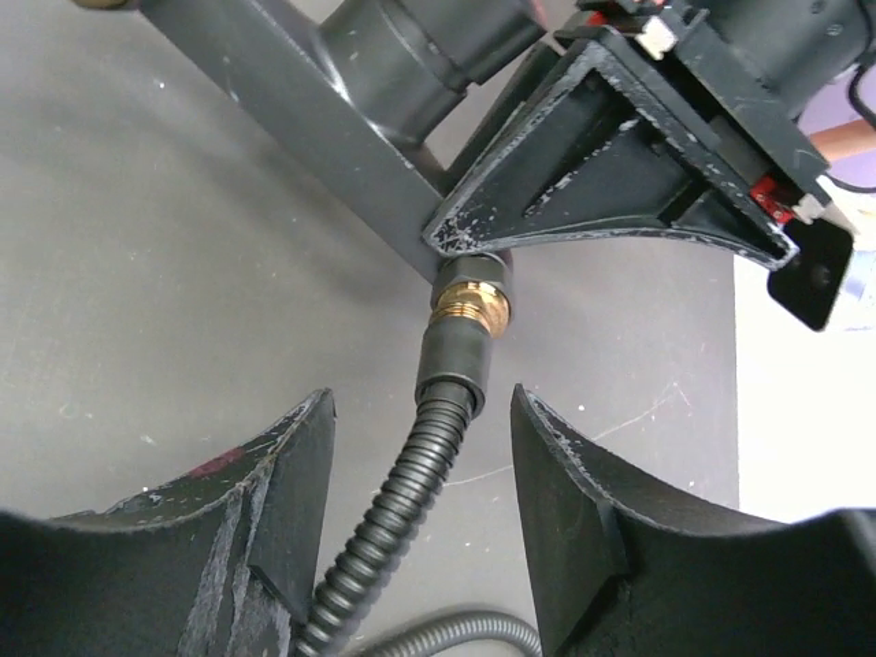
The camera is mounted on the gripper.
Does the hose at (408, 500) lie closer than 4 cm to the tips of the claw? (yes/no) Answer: Yes.
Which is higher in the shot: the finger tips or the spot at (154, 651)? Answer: The finger tips.
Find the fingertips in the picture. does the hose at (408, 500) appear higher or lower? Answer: Lower.
